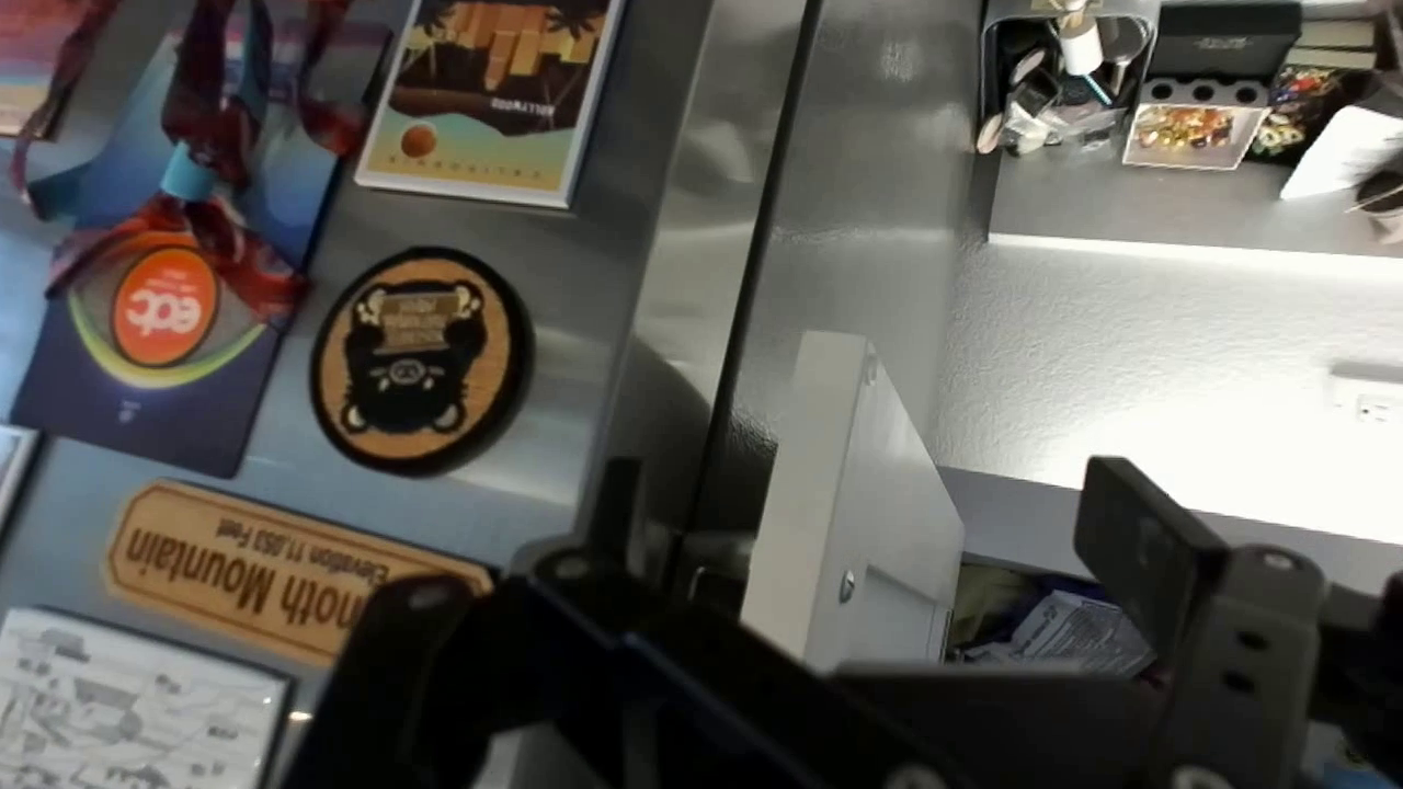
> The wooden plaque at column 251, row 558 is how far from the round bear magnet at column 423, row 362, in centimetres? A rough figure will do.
around 6 cm
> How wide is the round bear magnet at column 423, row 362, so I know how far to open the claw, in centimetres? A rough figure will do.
around 6 cm
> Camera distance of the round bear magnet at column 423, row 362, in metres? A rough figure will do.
around 0.20 m
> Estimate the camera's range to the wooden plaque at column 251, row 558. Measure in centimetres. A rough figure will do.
around 20 cm
